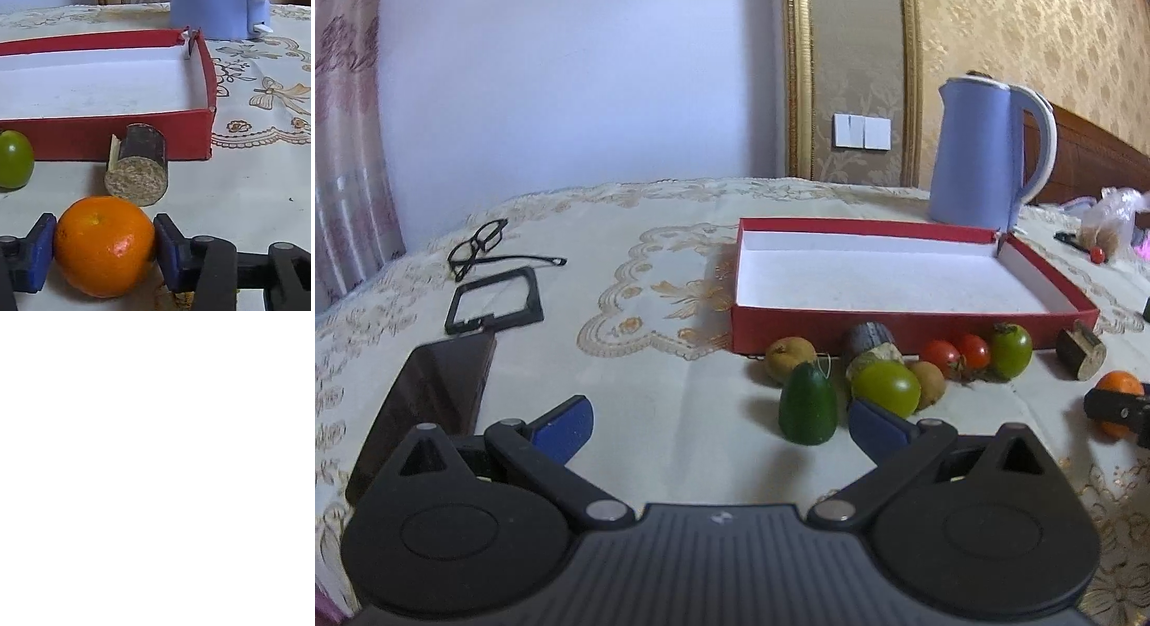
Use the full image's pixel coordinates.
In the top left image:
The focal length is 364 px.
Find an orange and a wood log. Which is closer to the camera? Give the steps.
Orange: at (105, 246), depth ≈ 11.8 cm
Wood log: at (140, 171), depth ≈ 18.3 cm
Depths: 11.8 < 18.3
Answer: orange
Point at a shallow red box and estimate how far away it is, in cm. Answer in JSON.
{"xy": [60, 137], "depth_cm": 22.6}
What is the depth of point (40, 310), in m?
0.142
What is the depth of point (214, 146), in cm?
23.6
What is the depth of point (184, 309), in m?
0.130
